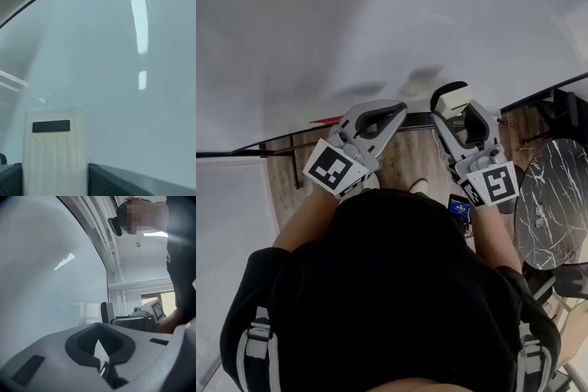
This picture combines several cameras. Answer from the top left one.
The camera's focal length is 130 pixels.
- the whiteboard at x=162, y=82 camera distance: 17.5 centimeters
- the eraser at x=53, y=165 or the spot at pixel x=25, y=7 farther away: the spot at pixel x=25, y=7
- depth to the spot at pixel x=114, y=0: 23.7 centimeters
- depth of the spot at pixel x=42, y=4: 32.0 centimeters
- shallower of the spot at pixel x=46, y=51 and the spot at pixel x=165, y=44: the spot at pixel x=165, y=44
- the spot at pixel x=17, y=79 vs the spot at pixel x=129, y=93 nearer camera: the spot at pixel x=129, y=93
